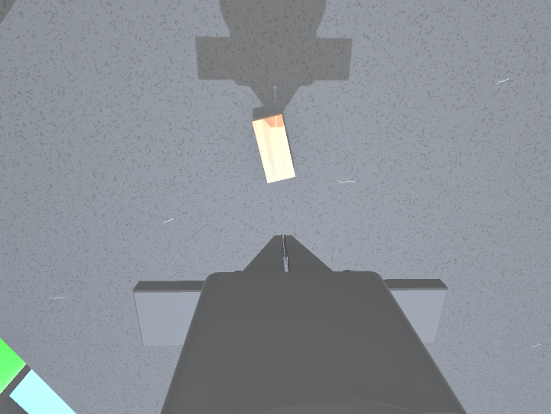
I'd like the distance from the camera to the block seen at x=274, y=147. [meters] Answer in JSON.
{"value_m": 0.221}

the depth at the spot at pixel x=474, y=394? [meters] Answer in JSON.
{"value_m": 0.344}

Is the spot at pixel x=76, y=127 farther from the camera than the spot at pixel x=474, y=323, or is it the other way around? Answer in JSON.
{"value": "spot at pixel x=474, y=323"}

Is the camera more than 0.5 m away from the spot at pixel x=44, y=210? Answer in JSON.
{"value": false}

